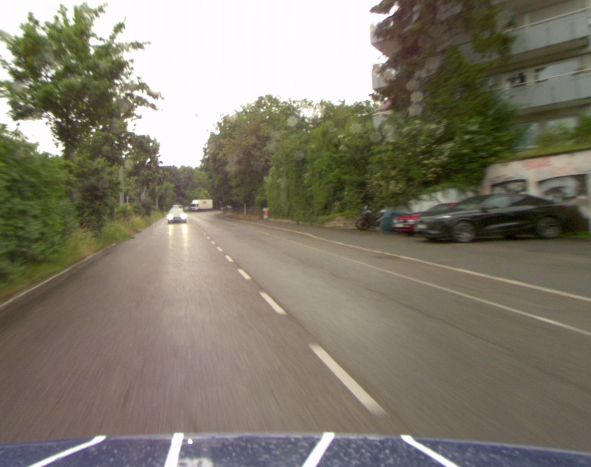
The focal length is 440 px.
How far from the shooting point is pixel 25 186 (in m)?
7.86

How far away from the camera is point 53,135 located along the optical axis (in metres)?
14.0

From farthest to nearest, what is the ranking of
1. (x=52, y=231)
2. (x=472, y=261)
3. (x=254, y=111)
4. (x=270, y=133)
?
(x=254, y=111) → (x=270, y=133) → (x=472, y=261) → (x=52, y=231)

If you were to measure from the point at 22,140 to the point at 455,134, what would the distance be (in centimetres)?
1900

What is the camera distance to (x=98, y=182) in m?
16.3

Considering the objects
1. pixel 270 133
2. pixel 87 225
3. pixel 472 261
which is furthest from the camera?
pixel 270 133

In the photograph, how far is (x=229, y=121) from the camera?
186 feet

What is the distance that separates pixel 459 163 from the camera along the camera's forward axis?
22067 mm

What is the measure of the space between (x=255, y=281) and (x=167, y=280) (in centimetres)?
200

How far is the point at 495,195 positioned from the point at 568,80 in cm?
700

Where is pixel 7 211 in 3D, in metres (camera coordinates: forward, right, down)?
(7.23, -5.35, -0.39)

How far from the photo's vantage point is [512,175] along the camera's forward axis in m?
21.0

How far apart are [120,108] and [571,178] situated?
1608 cm

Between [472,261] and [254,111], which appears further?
[254,111]

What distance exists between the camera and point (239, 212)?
66.1 m

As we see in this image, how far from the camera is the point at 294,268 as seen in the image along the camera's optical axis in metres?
12.3

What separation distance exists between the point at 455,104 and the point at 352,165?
19.6ft

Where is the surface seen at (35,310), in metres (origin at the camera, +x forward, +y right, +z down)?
(6.71, -4.36, 1.33)

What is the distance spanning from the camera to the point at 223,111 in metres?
60.3

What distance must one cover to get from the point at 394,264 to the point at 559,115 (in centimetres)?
1680

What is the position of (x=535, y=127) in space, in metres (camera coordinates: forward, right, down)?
(26.41, 11.58, -5.51)

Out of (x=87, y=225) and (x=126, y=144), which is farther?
(x=126, y=144)

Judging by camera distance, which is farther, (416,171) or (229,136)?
(229,136)
